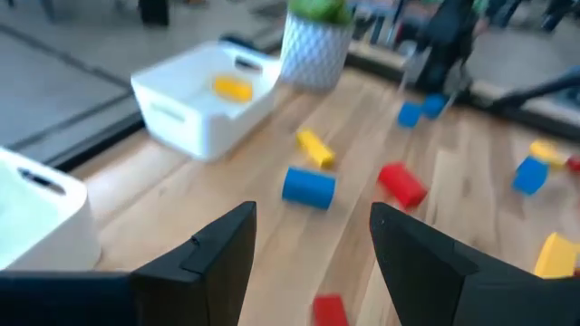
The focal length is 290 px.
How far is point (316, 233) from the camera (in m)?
0.35
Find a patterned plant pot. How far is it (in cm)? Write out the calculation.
Pixel: (314, 43)
Opposite edges: (281, 47), (345, 59)
Span in the image = √((345 − 281)² + (59 − 47)²) = 65 px
True span ≈ 12.7 cm
Distance = focal length × true span / span in the image = 290 × 12.7 / 65 = 56.7 cm
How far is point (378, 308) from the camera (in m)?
0.29
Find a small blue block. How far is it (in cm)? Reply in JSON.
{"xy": [532, 171], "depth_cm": 45.5}
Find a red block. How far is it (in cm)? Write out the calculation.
Pixel: (397, 179)
Opposite edges: (384, 166), (420, 203)
Span in the image = √((420 − 384)² + (203 − 166)²) = 52 px
True span ≈ 6.8 cm
Distance = focal length × true span / span in the image = 290 × 6.8 / 52 = 37.9 cm
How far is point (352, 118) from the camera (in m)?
0.55
